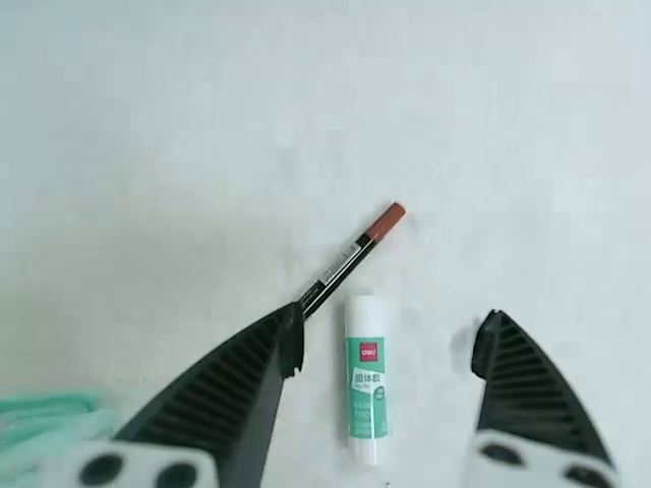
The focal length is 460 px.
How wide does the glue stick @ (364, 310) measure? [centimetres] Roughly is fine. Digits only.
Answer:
2
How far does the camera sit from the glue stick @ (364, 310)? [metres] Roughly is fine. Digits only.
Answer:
0.24
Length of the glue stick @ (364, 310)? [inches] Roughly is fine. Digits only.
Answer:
3
